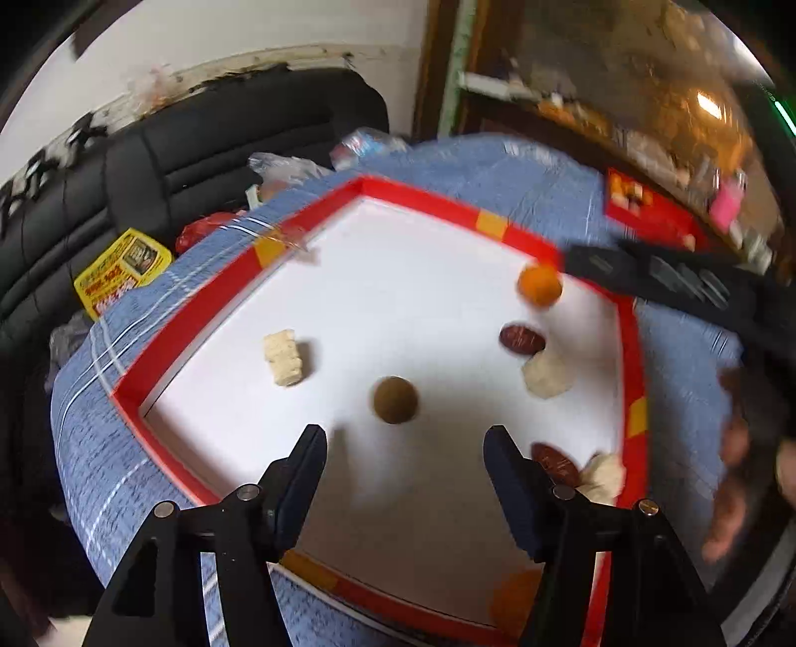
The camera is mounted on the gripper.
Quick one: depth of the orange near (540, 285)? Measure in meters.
0.185 meters
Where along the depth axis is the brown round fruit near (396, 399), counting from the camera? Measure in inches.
5.6 inches
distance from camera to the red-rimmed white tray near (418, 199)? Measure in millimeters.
243 millimeters
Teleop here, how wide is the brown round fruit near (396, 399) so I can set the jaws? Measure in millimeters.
23 millimeters
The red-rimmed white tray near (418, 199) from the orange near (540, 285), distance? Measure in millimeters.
131 millimeters
